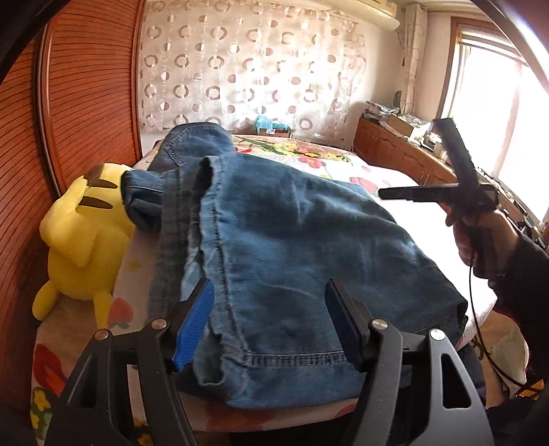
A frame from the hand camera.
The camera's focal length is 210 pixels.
Seen from the camera, the spot at (410, 171) lies at a depth of 1.459 meters.
Seen from the camera, the spot at (303, 318) lies at a depth of 0.150 meters.
Seen from the camera, the spot at (423, 150) lies at a depth of 1.341 meters.
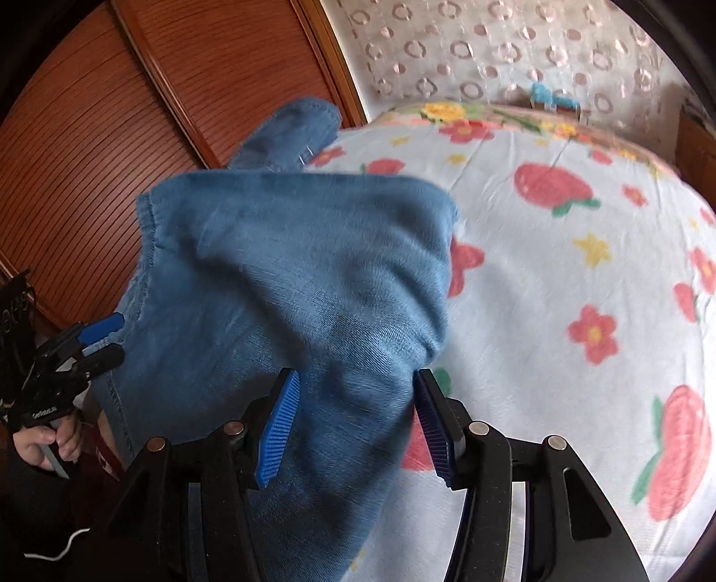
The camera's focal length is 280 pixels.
Seen from the camera, the spot at (521, 466) lies at a depth of 0.062 meters.
Seen from the camera, the spot at (465, 113) lies at a depth of 1.009 meters.
Seen from the camera, the spot at (324, 81) lies at a depth of 0.990 meters.
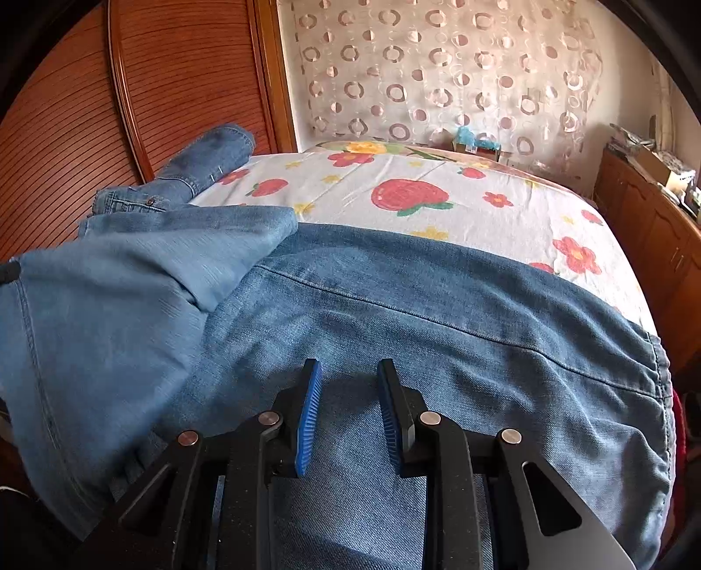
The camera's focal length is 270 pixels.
Seen from the camera, the spot at (415, 69) lies at a depth of 1.388 meters.
Seen from the camera, the spot at (492, 107) lies at a depth of 1.373 meters.
Seen from the camera, the spot at (177, 345) lies at a depth of 0.137 meters.
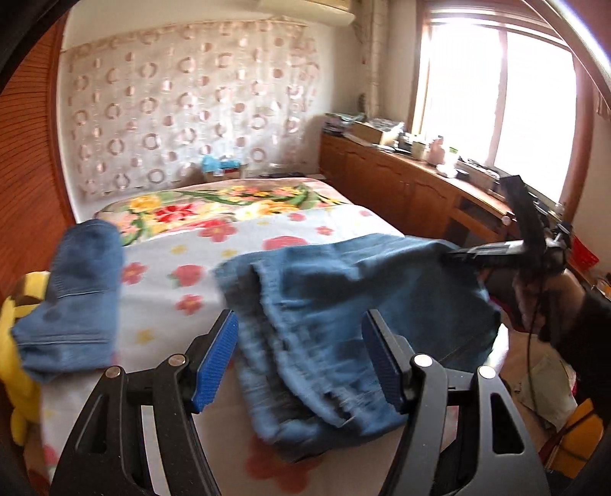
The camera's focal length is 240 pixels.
Seen from the camera, the spot at (311, 211) lies at a depth of 0.504 meters.
Seen from the camera, the spot at (247, 63) lies at a depth of 1.441 meters.
Seen from the camera, the spot at (470, 190) lies at a depth of 1.070 meters.
